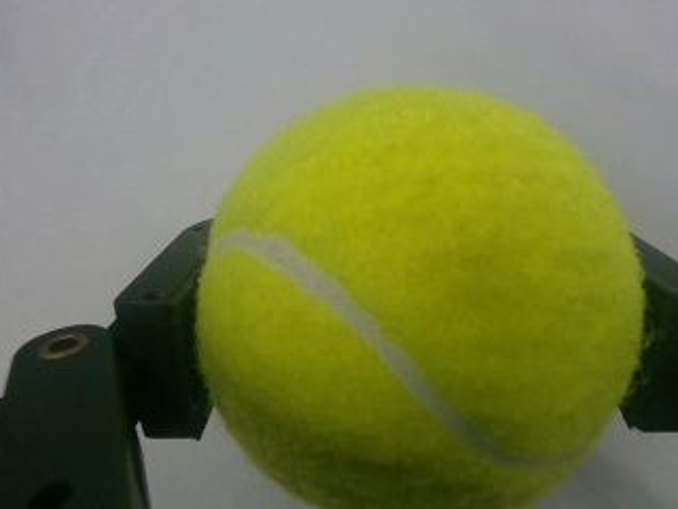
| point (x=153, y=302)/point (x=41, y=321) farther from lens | point (x=41, y=321) |
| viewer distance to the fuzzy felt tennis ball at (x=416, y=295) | 5 cm |
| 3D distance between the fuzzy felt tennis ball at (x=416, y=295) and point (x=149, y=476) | 13 cm |
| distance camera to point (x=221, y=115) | 18 cm |
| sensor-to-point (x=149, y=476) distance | 14 cm |
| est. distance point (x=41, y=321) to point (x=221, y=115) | 10 cm |
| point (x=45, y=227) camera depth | 18 cm |
